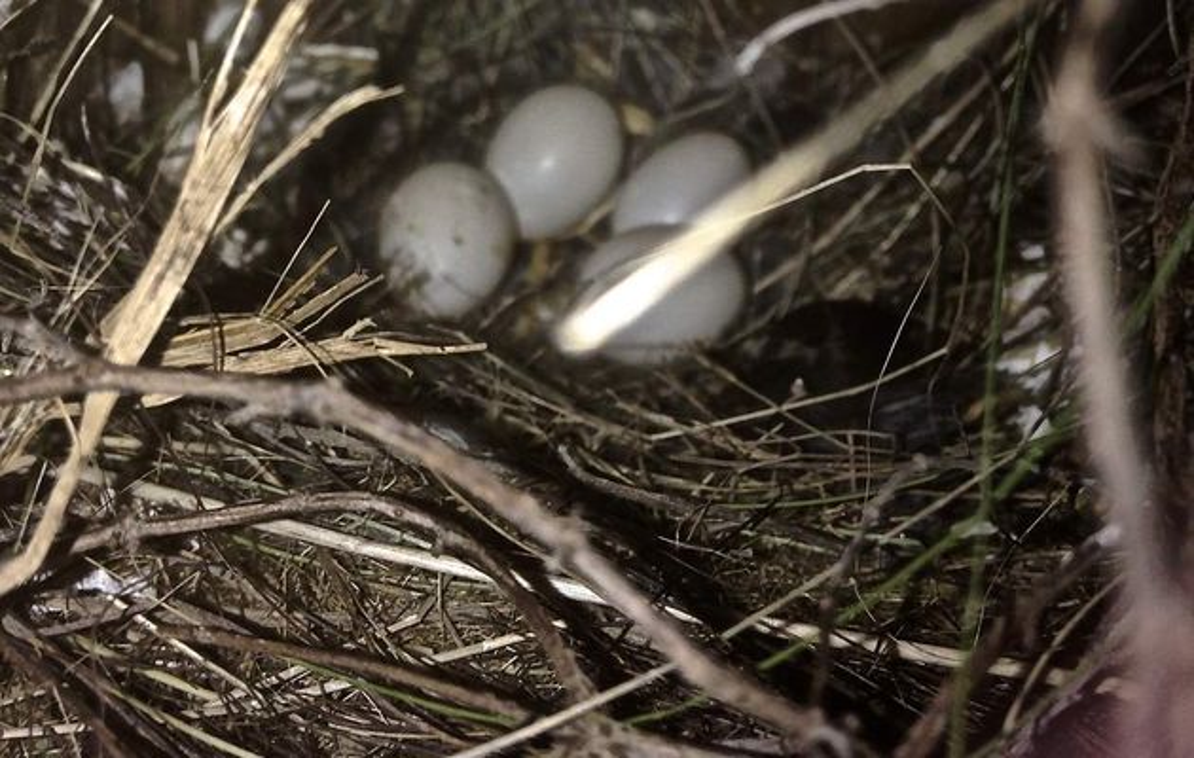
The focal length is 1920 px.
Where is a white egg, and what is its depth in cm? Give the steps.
Location: (675, 307)
Opposite edges: (580, 275), (734, 317)
Size in pixels = √((734 − 580)² + (317 − 275)²) = 160 px
Real size ≈ 2.0 cm
Depth = focal length × real size / size in pixels = 1920 × 2.0 / 160 = 24.0 cm
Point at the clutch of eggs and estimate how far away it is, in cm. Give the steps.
Location: (558, 196)
Opposite edges: (383, 207), (736, 260)
Size in pixels = √((736 − 383)² + (260 − 207)²) = 357 px
Real size ≈ 4.5 cm
Depth = focal length × real size / size in pixels = 1920 × 4.5 / 357 = 24.2 cm
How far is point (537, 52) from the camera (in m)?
0.27
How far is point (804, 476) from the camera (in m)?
0.22
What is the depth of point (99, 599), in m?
0.20
